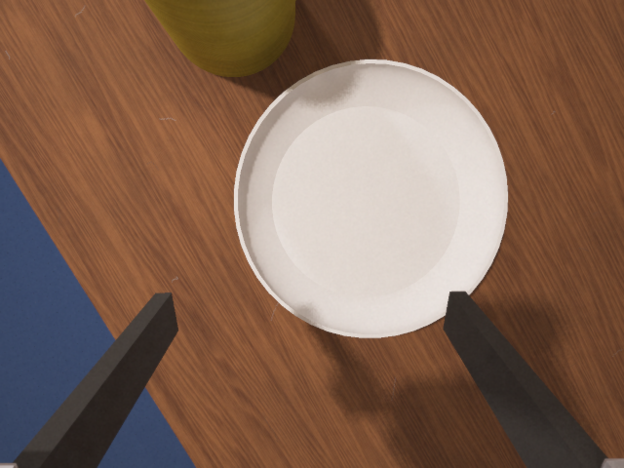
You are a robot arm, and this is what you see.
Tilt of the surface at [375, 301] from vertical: 64°
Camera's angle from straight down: 4°
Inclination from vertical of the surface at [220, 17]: 0°
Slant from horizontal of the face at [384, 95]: 30°
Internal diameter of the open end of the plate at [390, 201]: 16.1 cm
